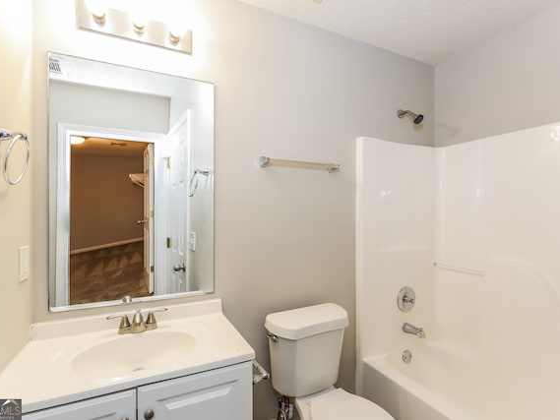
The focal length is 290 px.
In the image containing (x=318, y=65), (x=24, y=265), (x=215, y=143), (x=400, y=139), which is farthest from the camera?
(x=400, y=139)

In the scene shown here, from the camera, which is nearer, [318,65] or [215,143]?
[215,143]

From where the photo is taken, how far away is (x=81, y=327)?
1.21m

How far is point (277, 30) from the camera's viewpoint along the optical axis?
1.65 m

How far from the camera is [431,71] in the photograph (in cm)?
230

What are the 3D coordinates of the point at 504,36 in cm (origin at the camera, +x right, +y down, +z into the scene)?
(145, -112, 189)

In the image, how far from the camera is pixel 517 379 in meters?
1.66

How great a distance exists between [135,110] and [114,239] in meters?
0.62

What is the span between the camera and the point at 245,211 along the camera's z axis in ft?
5.12

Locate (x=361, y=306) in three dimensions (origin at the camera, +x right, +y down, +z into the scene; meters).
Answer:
(0.52, 0.62, 1.86)

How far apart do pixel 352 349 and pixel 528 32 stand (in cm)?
223

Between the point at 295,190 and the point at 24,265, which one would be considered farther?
the point at 295,190

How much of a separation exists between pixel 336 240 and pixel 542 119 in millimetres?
1402

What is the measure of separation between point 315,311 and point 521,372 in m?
1.20

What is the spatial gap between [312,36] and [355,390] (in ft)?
7.34

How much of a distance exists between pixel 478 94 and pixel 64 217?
2605 millimetres

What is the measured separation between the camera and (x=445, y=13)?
168 cm

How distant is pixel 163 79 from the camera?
1.38 metres

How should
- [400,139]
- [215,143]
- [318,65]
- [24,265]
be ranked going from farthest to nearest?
[400,139], [318,65], [215,143], [24,265]

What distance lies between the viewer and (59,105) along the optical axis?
1.21 metres

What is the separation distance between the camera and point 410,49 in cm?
206

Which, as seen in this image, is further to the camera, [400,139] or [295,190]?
[400,139]

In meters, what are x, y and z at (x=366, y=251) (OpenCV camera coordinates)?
(0.56, 0.27, 1.88)
